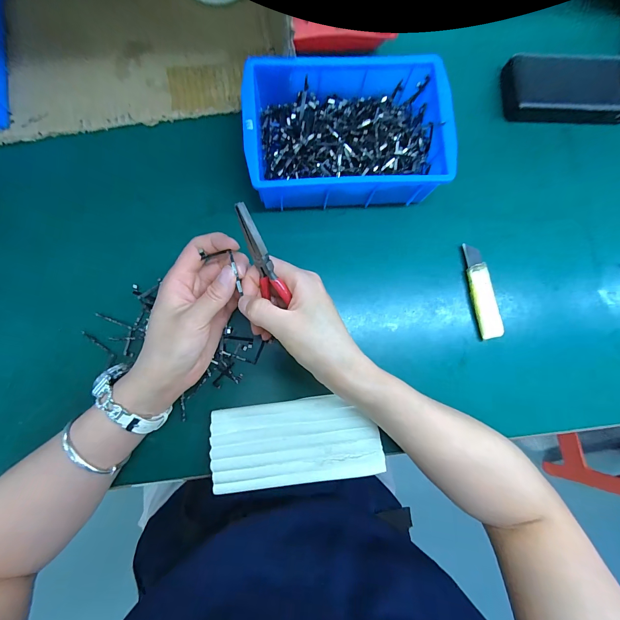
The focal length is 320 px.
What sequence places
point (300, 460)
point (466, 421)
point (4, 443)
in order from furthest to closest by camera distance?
point (4, 443)
point (300, 460)
point (466, 421)

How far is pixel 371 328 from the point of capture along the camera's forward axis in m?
0.35

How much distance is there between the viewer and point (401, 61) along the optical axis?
0.32 meters

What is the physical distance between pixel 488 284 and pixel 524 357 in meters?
0.09

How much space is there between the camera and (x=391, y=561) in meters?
0.27

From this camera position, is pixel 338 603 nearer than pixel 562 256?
Yes

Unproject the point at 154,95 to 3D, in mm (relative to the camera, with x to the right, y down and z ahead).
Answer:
(-174, -241, 356)

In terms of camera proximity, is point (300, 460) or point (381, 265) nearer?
point (300, 460)

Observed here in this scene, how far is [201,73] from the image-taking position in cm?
36.6

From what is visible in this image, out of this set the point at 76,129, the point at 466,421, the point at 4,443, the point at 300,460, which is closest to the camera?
the point at 466,421

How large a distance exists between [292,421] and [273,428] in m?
0.02

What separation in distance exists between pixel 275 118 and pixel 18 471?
0.42 metres

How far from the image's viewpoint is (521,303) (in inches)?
14.19

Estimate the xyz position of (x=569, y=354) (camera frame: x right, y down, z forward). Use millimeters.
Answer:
(290, 49, 354)

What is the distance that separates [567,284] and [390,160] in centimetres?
25.4

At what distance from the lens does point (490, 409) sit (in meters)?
0.34

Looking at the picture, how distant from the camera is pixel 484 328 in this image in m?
0.34

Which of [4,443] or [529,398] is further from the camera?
[4,443]

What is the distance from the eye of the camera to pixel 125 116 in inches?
13.94

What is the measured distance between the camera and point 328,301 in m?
0.26

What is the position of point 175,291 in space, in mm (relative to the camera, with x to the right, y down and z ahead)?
(-111, -15, 263)

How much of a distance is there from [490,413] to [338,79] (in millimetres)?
387

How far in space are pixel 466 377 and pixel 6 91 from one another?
1.924 ft
